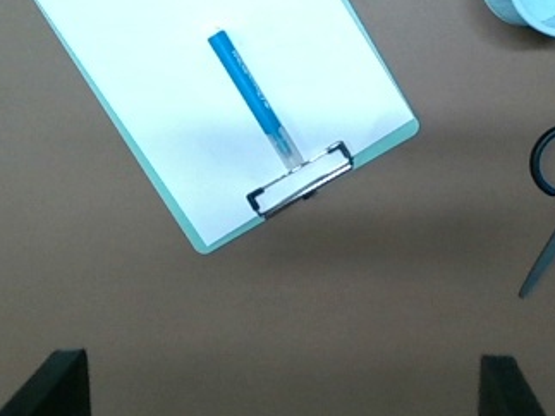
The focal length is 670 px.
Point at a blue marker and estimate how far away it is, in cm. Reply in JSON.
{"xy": [236, 67], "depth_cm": 53.9}
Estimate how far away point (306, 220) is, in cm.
57.6
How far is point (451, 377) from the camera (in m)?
0.600
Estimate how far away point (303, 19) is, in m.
0.546
